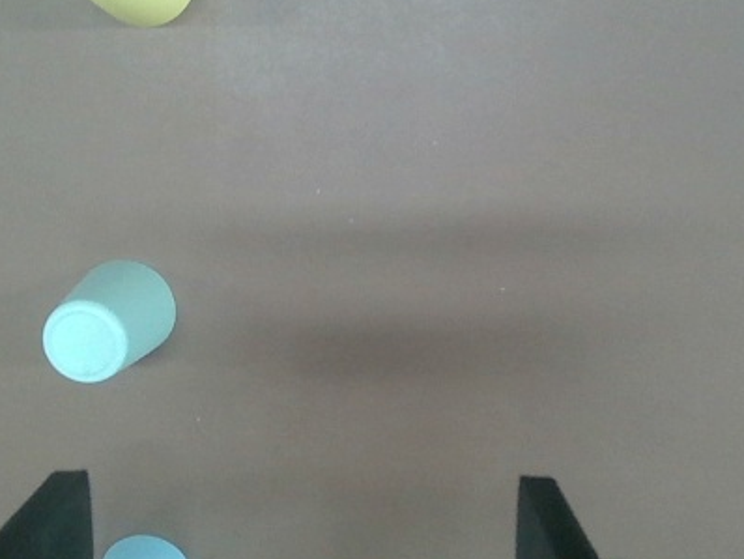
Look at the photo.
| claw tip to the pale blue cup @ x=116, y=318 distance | 33.6 centimeters |
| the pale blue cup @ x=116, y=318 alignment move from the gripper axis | left 14.3 centimeters; down 3.3 centimeters |
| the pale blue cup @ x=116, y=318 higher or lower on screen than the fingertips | higher |
